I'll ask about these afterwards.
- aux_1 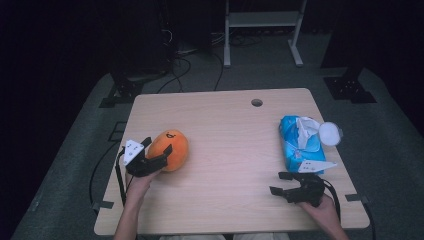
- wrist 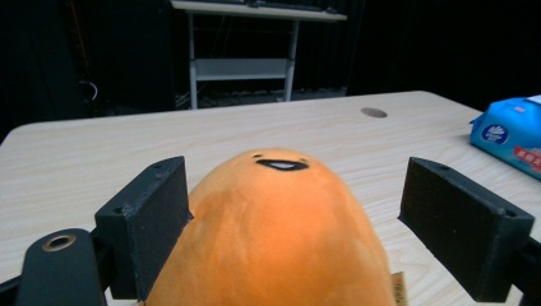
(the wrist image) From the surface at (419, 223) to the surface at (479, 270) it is 2.4 cm.
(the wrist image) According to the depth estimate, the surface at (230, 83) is 213.5 cm from the camera.
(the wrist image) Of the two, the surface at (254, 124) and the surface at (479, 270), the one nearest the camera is the surface at (479, 270).
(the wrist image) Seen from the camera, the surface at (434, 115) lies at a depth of 53.2 cm.
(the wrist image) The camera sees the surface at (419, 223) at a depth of 9.1 cm.
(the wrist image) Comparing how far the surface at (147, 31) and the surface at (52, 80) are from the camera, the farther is the surface at (147, 31).
